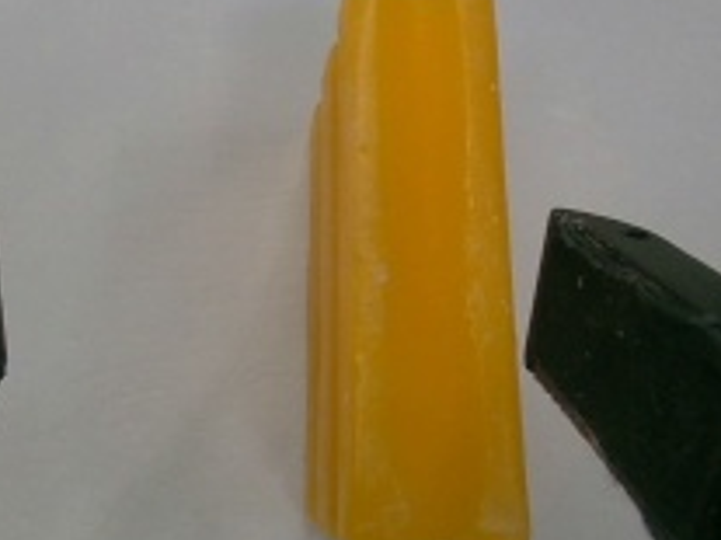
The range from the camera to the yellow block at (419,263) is 135 mm.
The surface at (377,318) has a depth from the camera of 131 mm.
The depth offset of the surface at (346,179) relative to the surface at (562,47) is -88 mm.
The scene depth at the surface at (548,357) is 110 mm.
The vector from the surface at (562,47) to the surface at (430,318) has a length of 129 mm.
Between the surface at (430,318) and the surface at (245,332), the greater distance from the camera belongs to the surface at (245,332).
